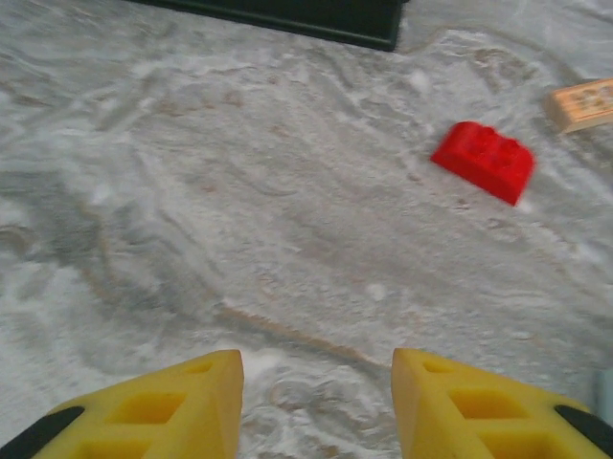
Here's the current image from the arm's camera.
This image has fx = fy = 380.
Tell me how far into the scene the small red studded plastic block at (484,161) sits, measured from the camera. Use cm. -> 23.5 cm.
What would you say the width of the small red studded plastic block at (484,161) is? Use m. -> 0.036 m.
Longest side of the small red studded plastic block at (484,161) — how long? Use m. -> 0.059 m.
